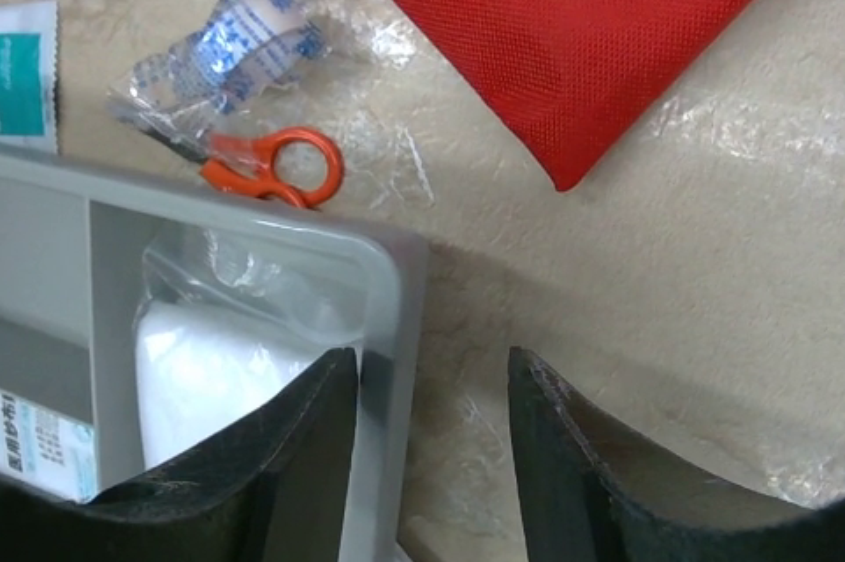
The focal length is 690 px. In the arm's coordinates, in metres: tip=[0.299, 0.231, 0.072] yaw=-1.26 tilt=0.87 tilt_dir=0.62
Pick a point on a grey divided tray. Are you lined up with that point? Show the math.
Grey divided tray: at (2, 252)
Where the gripper would land, going straight down: (496, 332)
Error right in the image ≈ -0.176 m
Error up in the image ≈ 0.022 m
Image right, in the arm's axes = (cos(yaw), sin(yaw)) = (cos(-1.26), sin(-1.26)) = (0.306, -0.952)
Image up, in the arm's axes = (-sin(yaw), cos(yaw)) = (0.952, 0.306)
Move = error right · image right + error up · image up = -0.176 · (0.306, -0.952) + 0.022 · (0.952, 0.306) = (-0.033, 0.174) m
New position = tip + move = (0.299, 0.231) + (-0.033, 0.174) = (0.266, 0.405) m
Length of the move = √((-0.033)² + 0.174²) = 0.177 m
Lined up (within 0.02 m)? 0.177 ≥ 0.02, so no
